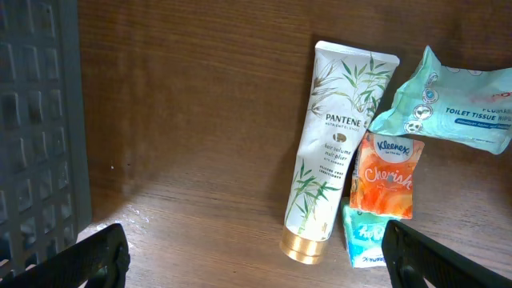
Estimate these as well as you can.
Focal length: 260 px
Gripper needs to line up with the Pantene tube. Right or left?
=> right
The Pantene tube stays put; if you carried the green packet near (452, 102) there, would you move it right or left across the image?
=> left
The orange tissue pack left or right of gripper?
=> right
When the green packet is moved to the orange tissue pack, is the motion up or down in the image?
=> down
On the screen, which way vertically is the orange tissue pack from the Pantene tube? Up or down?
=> down
